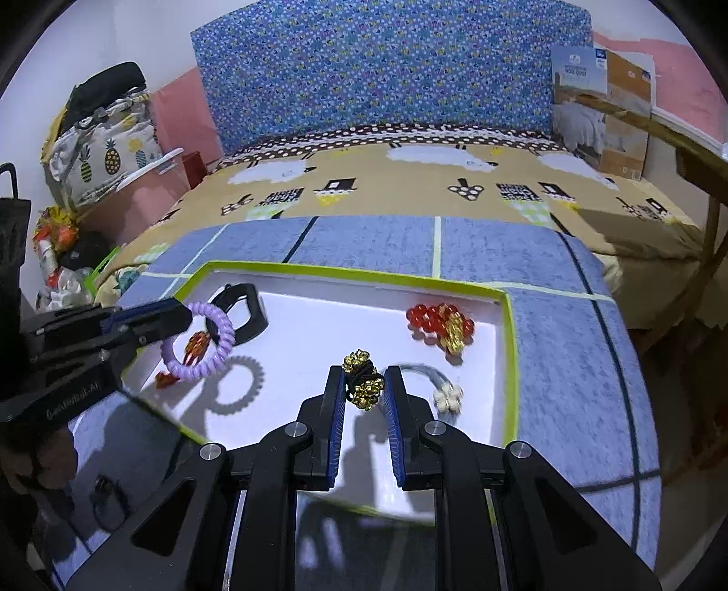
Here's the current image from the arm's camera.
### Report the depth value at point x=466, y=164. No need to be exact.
68 cm.

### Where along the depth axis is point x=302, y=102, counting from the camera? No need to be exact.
103 cm.

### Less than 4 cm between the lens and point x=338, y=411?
Nope.

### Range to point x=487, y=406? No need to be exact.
15 cm.

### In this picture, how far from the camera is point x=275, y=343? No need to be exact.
21 cm.

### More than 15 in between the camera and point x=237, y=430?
Nope.

